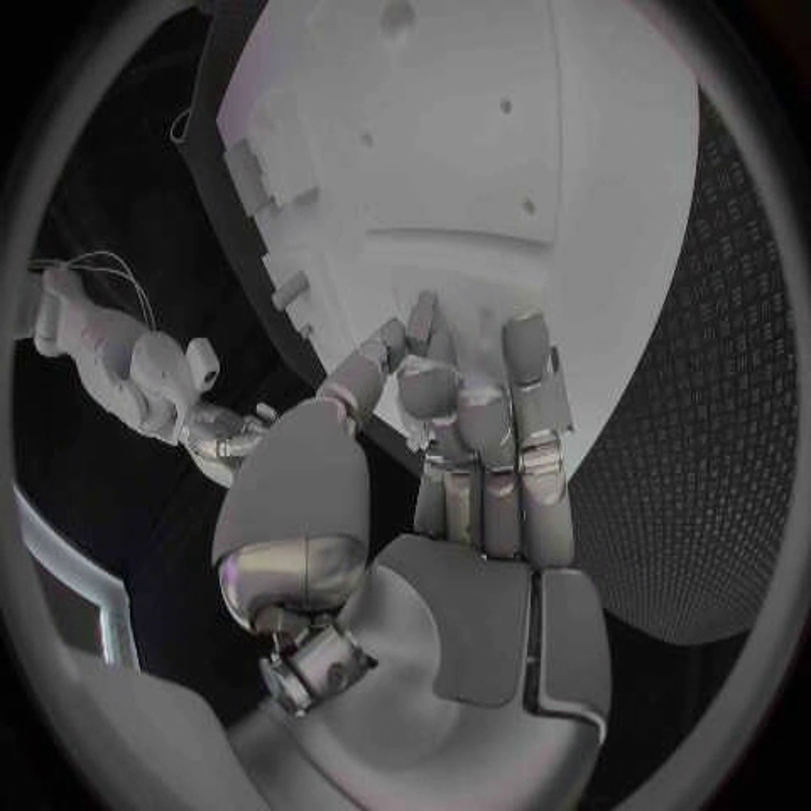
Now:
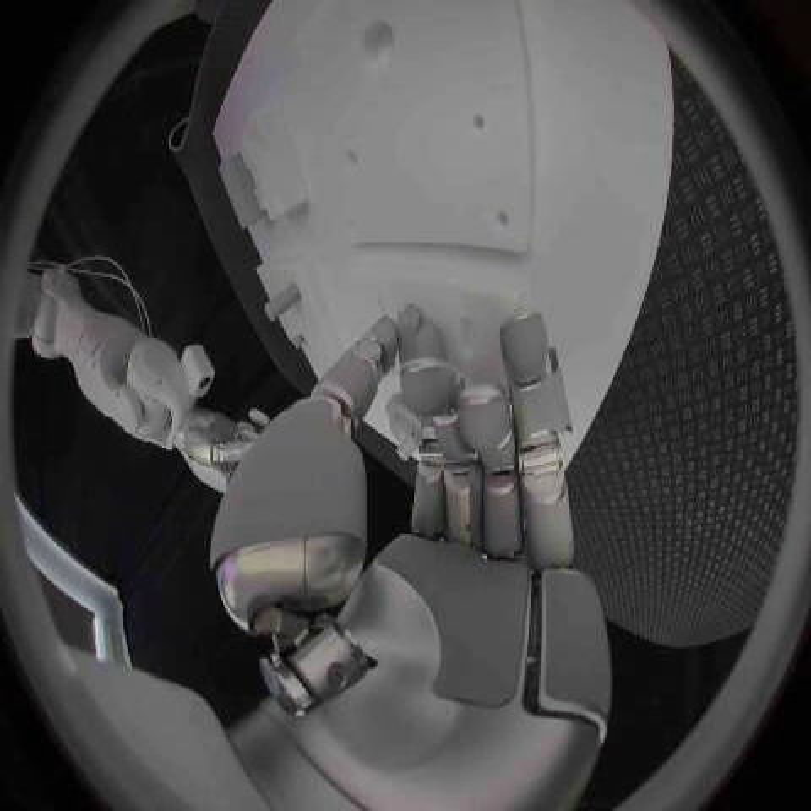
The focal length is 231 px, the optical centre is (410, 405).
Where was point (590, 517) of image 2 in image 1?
[602, 513]
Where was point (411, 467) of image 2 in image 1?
[420, 458]
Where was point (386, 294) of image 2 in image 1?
[400, 283]
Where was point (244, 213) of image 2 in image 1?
[250, 201]
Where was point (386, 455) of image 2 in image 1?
[395, 447]
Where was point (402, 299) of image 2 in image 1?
[418, 289]
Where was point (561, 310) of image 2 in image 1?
[584, 304]
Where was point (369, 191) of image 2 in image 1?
[384, 176]
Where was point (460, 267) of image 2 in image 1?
[480, 257]
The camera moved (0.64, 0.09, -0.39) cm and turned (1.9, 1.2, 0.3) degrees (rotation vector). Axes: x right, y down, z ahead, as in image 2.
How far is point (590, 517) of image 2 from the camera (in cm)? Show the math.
In image 1: (602, 513)
Lens distortion: too large to triangulate
Estimated depth ≈ 14.8 cm
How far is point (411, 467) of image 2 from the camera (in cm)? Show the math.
In image 1: (420, 458)
Lens distortion: too large to triangulate
Estimated depth ≈ 34.6 cm
